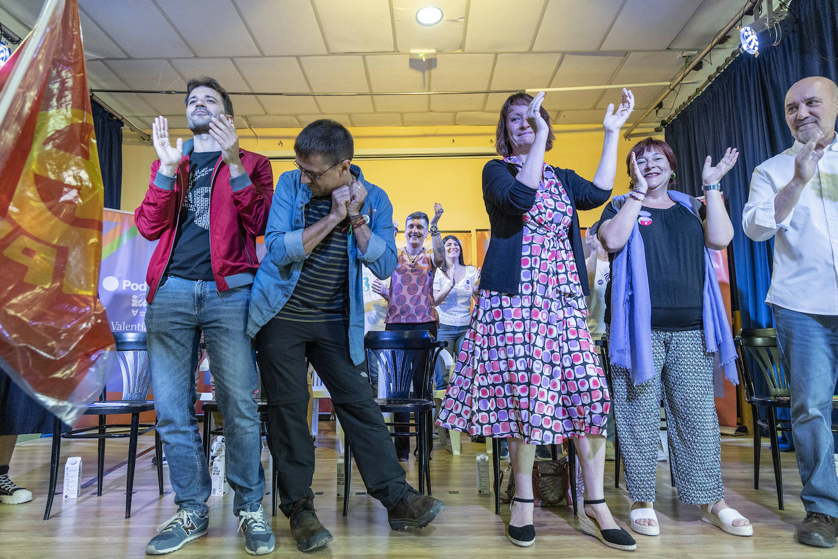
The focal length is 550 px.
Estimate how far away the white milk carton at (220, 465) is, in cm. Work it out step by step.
Endpoints: (218, 435), (220, 496)
Actual size: about 32.8 cm
Apparent size = sqrt((220 - 218)^2 + (496 - 435)^2) = 61 px
Depth = focal length * actual size / apparent size = 550 * 32.8 / 61 = 295.7 cm
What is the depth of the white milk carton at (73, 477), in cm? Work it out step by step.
Endpoints: (73, 456), (70, 499)
Actual size: about 21.9 cm
Apparent size = sqrt((73 - 70)^2 + (499 - 456)^2) = 43 px
Depth = focal length * actual size / apparent size = 550 * 21.9 / 43 = 280.1 cm
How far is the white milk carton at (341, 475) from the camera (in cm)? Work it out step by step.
Endpoints: (340, 458), (340, 498)
Actual size: about 19.1 cm
Apparent size = 498 - 458 = 40 px
Depth = focal length * actual size / apparent size = 550 * 19.1 / 40 = 262.6 cm
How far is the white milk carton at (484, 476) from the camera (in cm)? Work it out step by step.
Endpoints: (482, 452), (483, 494)
Actual size: about 21.3 cm
Apparent size = sqrt((483 - 482)^2 + (494 - 452)^2) = 42 px
Depth = focal length * actual size / apparent size = 550 * 21.3 / 42 = 278.9 cm
